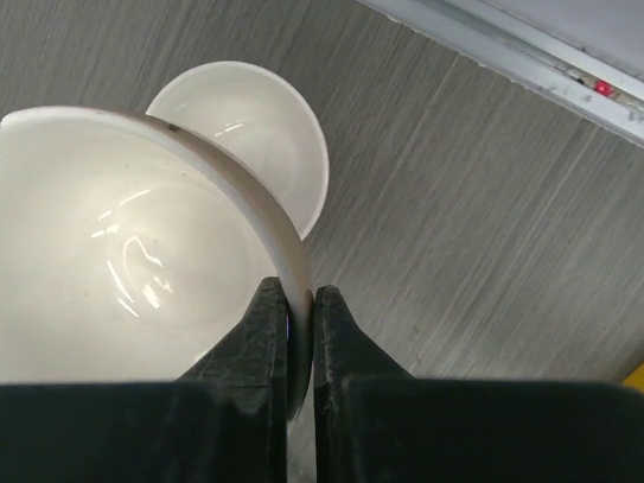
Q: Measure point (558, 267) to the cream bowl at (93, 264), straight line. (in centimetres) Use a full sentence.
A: Point (558, 267) and the cream bowl at (93, 264) sit about 25.8 cm from each other.
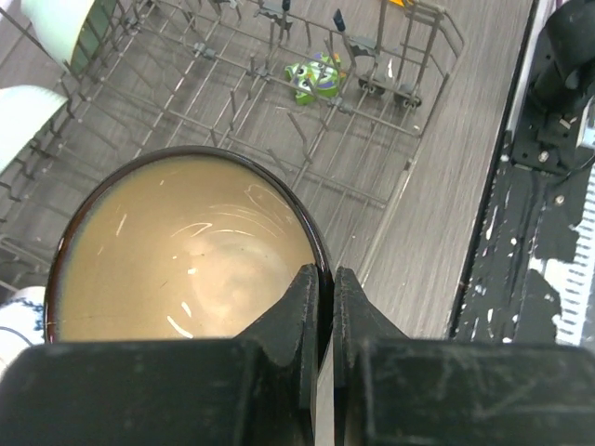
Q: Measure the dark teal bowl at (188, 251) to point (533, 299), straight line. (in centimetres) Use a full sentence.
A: The dark teal bowl at (188, 251) and point (533, 299) sit about 38.4 cm from each other.
